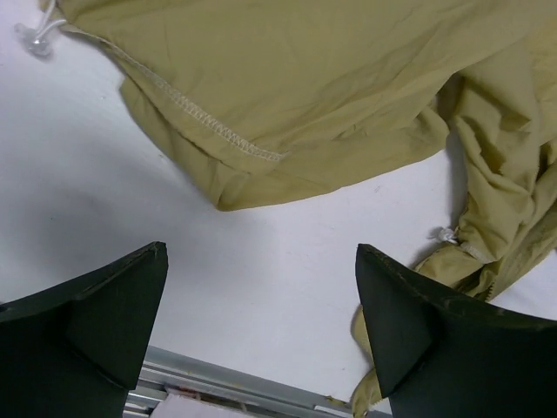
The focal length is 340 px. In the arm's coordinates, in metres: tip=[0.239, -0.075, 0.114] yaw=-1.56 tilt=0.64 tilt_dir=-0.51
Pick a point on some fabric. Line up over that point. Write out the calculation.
Fabric: pixel (285, 100)
Where the gripper would land: (224, 203)
Gap right in the image ≈ 0.042 m
Gap up in the image ≈ 0.061 m
Image right, in the arm's axes = (cos(yaw), sin(yaw)) = (cos(-1.56), sin(-1.56)) = (0.011, -1.000)
Image up, in the arm's axes = (-sin(yaw), cos(yaw)) = (1.000, 0.011)
Move = gap right · image right + gap up · image up = 0.042 · (0.011, -1.000) + 0.061 · (1.000, 0.011) = (0.061, -0.041) m
Target = tip + move = (0.239, -0.075) + (0.061, -0.041) = (0.300, -0.116) m
Length of the move = √(0.061² + (-0.041)²) = 0.073 m
Lined up before moving (within 0.02 m)? 0.073 ≥ 0.02, so no
